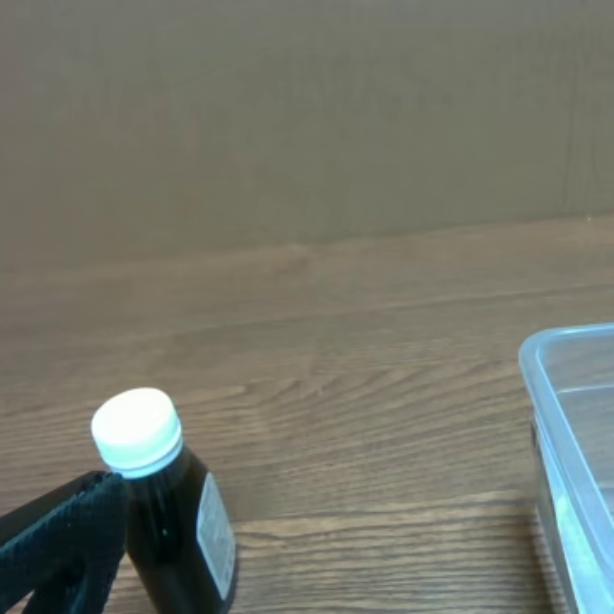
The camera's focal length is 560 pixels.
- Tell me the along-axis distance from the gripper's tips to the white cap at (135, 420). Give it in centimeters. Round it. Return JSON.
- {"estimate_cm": 10}
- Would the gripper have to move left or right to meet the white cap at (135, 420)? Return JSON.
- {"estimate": "left"}
